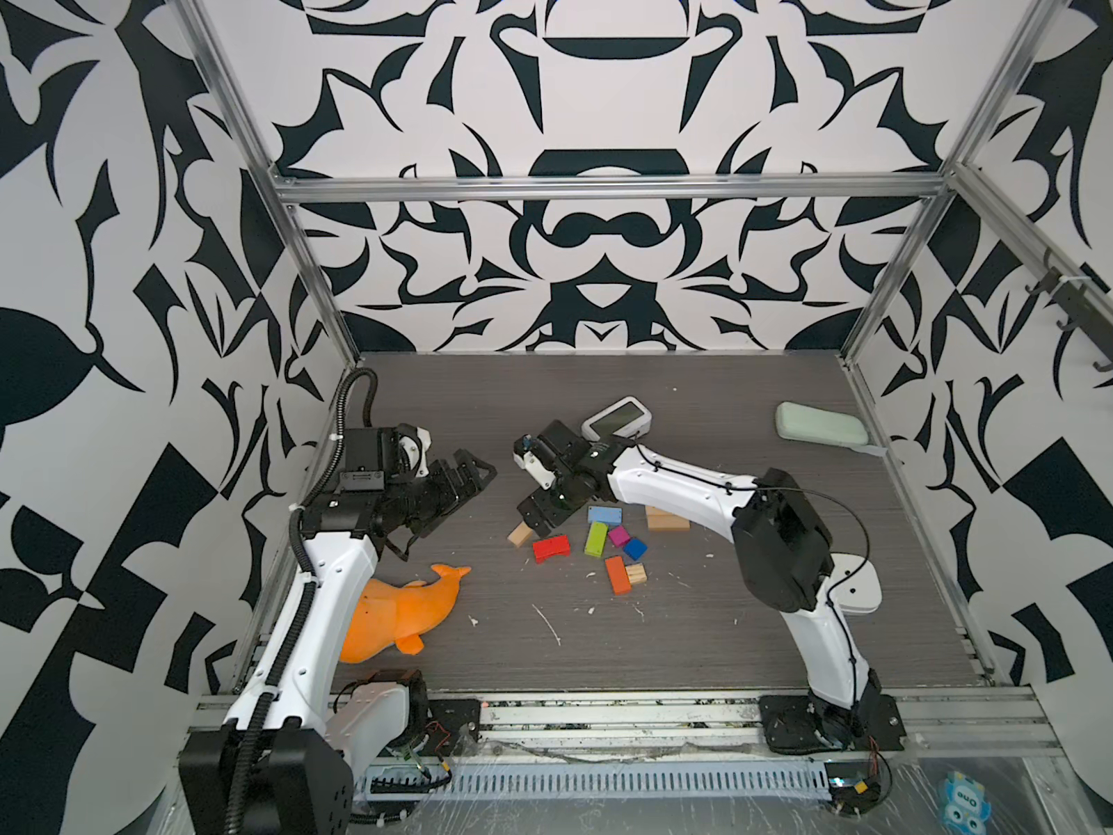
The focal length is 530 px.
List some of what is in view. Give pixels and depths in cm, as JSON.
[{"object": "blue cube block", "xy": [635, 547], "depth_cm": 93.0}, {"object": "pale green case", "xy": [794, 421], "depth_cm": 108.7}, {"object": "orange block", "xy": [620, 583], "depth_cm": 88.2}, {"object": "aluminium base rail", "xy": [666, 726], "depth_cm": 76.6}, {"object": "lime green block", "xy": [596, 538], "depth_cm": 93.2}, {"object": "red block", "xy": [549, 547], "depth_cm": 90.4}]
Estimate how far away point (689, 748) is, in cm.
73.9
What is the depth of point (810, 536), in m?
0.564
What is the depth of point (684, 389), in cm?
117.9
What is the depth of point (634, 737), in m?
0.746
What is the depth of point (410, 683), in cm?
66.0
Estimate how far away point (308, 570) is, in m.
0.492
